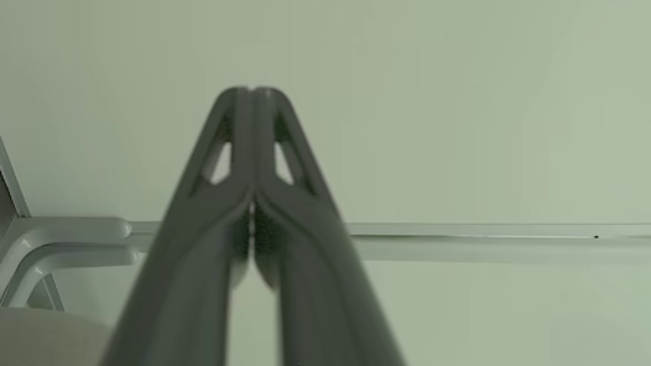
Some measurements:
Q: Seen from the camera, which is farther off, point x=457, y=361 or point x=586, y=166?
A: point x=457, y=361
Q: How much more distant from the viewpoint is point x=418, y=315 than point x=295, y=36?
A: 32.7 cm
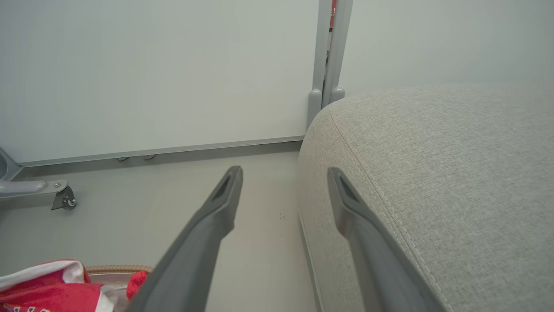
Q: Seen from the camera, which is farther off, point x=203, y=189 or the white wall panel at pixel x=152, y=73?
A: point x=203, y=189
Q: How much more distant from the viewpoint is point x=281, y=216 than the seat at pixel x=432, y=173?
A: 36.5 cm
